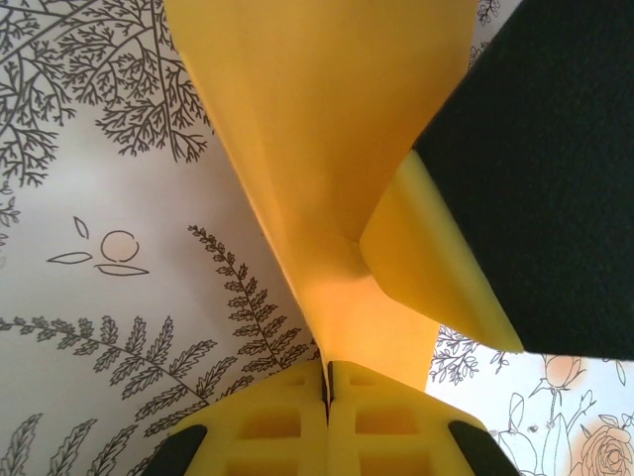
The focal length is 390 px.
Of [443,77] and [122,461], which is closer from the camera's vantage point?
[122,461]

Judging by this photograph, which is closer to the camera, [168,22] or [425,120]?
[168,22]

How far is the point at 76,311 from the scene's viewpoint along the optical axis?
0.081 metres

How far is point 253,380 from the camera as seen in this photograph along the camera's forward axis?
0.300ft

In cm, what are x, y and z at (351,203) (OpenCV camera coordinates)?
(0.8, -0.9, 10.4)

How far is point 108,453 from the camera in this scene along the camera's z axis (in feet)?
0.261

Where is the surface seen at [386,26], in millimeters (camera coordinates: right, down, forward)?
(20, -64, 115)

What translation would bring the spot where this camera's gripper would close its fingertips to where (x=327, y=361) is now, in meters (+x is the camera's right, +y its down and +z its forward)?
(0.000, -0.004, 0.003)

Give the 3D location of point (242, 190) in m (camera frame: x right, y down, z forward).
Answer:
(-0.019, -0.012, 0.096)

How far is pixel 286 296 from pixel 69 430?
0.053m

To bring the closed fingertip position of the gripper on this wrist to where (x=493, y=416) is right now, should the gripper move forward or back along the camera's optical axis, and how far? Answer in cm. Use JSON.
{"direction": "forward", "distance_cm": 2.0}

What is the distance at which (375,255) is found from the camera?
85 millimetres

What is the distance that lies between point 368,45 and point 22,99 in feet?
0.288

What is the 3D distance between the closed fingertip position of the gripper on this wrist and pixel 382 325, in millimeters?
21

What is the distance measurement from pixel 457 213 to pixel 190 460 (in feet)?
0.171

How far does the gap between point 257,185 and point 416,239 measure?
0.047 metres

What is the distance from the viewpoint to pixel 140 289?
8.5 cm

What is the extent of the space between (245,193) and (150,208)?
0.022 metres

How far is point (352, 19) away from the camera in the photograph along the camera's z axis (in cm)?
11.1

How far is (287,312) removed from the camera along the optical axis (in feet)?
0.315

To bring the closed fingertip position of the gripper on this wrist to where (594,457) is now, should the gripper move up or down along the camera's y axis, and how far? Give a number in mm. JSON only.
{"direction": "down", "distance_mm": 38}

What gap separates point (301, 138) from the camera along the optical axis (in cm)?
10.2

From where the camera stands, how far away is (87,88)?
3.39 inches

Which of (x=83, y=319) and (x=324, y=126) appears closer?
(x=83, y=319)
